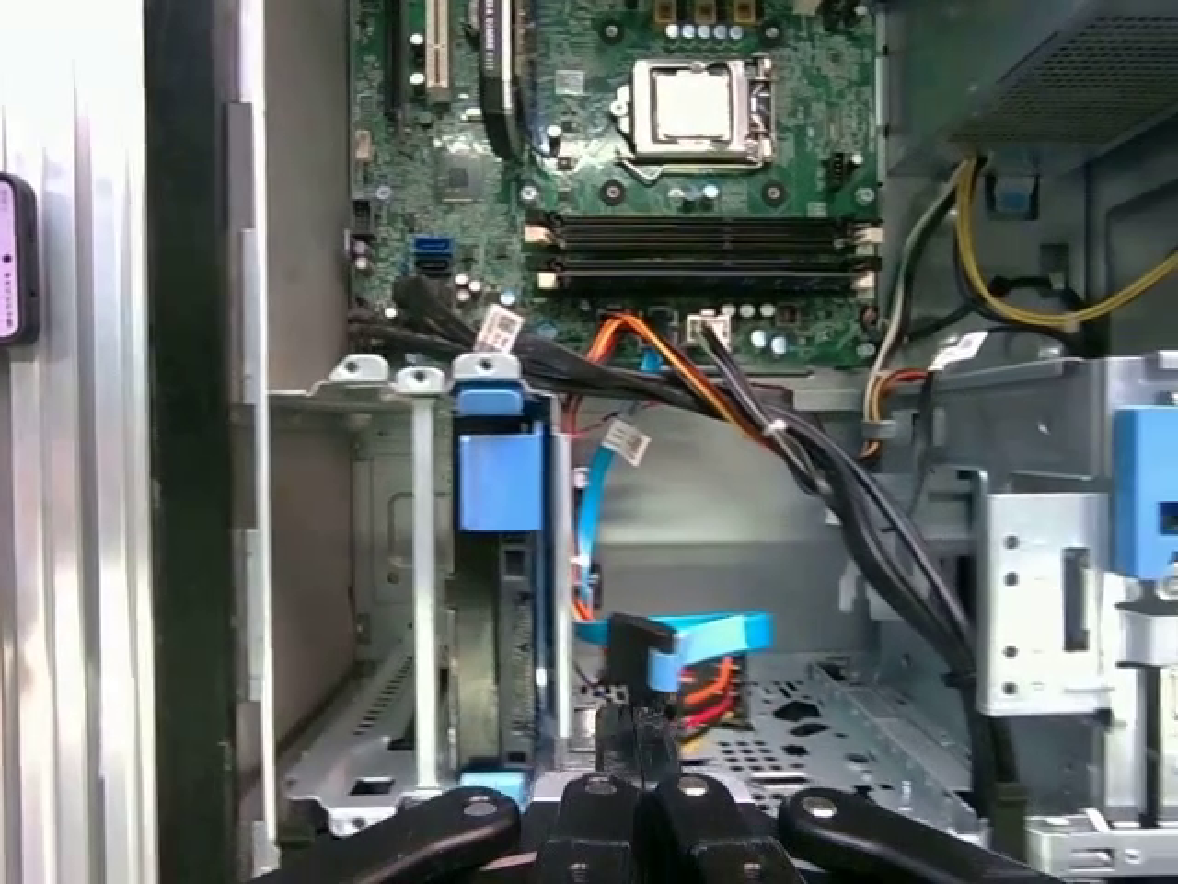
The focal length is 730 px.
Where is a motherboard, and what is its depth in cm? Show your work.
Location: (575, 161)
Edge pixels: (354, 186), (877, 186)
Apparent size = 877 - 354 = 523 px
Physical size ≈ 24.3 cm
Depth = focal length * physical size / apparent size = 730 * 24.3 / 523 = 33.9 cm
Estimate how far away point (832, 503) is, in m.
0.272
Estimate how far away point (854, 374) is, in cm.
35.0
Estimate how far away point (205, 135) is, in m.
0.176
